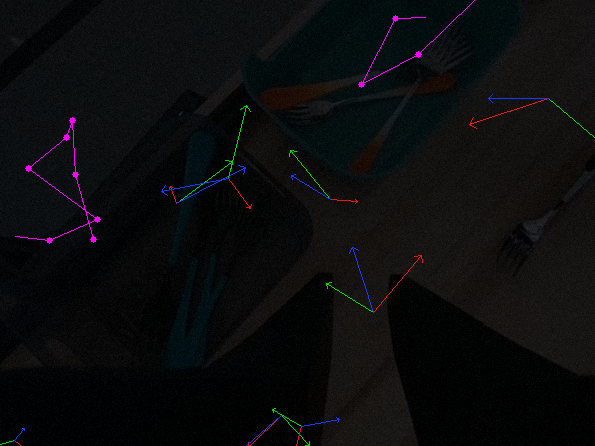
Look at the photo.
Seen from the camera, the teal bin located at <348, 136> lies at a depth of 15 inches.
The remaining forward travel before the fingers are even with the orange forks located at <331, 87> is 11 inches.
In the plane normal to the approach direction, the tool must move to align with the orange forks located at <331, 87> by 0 inches to the left and 2 inches up.
